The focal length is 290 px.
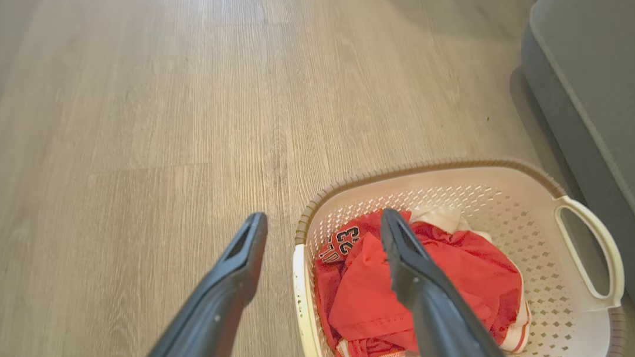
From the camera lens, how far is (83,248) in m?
0.40

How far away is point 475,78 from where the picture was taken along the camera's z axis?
568 mm

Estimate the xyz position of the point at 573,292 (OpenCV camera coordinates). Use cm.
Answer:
(26.8, 12.0, 27.7)

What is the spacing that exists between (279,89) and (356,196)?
0.31 m

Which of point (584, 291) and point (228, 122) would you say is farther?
point (228, 122)

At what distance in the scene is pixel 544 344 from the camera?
0.29 metres

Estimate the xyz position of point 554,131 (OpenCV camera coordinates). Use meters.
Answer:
(0.393, -0.079, 0.448)

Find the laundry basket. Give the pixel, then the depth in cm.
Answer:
(544, 227), 30.3 cm

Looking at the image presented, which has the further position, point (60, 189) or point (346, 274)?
point (60, 189)

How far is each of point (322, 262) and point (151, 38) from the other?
55.9cm

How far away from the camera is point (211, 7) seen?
0.62 m

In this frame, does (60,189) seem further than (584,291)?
Yes

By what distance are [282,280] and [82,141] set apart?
1.324 ft

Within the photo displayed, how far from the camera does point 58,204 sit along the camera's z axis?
433 mm

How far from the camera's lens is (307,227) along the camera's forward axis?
273 millimetres

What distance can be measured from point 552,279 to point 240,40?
2.110 feet

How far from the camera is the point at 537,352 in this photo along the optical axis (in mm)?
285

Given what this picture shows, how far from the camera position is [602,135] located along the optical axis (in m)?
0.36
